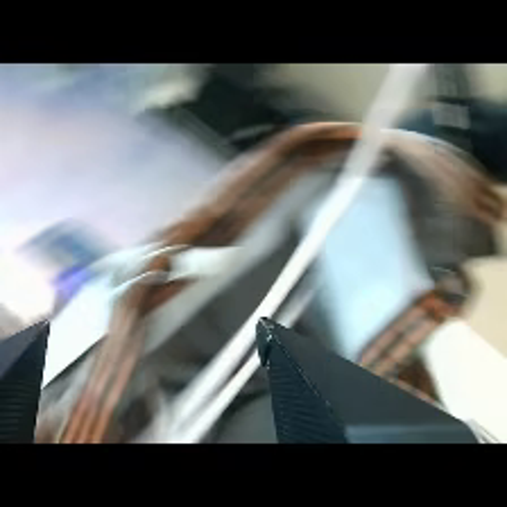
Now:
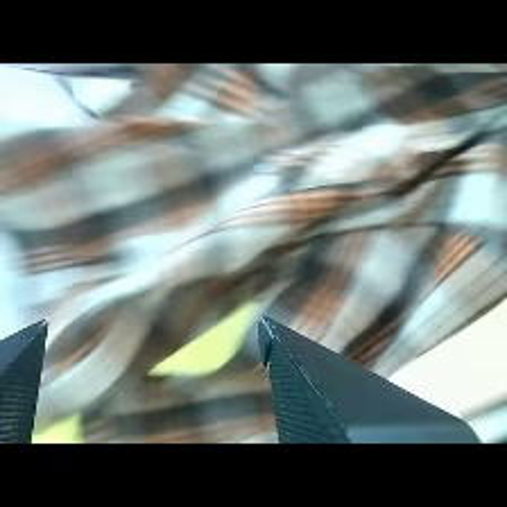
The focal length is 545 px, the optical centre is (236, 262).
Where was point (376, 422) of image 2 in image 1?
on the gripper
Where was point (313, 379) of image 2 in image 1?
on the gripper
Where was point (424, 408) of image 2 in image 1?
on the gripper
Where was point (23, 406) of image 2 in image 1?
on the gripper
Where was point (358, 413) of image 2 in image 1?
on the gripper
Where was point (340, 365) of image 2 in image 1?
on the gripper
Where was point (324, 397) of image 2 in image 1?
on the gripper
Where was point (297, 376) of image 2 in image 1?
on the gripper
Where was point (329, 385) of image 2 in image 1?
on the gripper
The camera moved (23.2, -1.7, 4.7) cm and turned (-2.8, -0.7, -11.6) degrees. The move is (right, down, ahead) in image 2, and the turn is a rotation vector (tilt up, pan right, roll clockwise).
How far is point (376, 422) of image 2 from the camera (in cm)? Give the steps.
Match in image 1: it moves with the camera, so can't triangulate
Depth ≈ 10.1 cm
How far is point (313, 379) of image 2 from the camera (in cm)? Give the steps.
Match in image 1: it moves with the camera, so can't triangulate
Depth ≈ 12.3 cm
